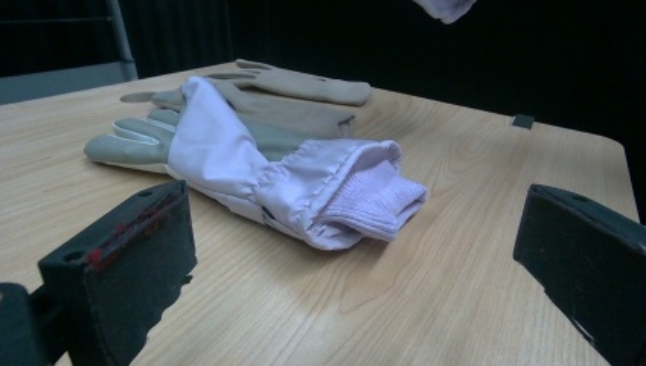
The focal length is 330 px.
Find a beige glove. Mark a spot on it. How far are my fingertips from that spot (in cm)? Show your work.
Where the fingertips would meet: at (351, 205), depth ≈ 11.4 cm
Beige glove: at (288, 83), depth ≈ 45.7 cm
Ahead = object depth - fingertip depth = 45.7 - 11.4 = 34.3 cm
Right of the fingertips ≈ -5.7 cm
Down from the fingertips ≈ -14.6 cm
Total distance = √(ahead² + right² + down²) = √(34.3² + (-5.7)² + (-14.6)²) = 37.7 cm
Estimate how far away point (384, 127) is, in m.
0.365
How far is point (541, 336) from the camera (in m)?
0.149
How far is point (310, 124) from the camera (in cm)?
33.1
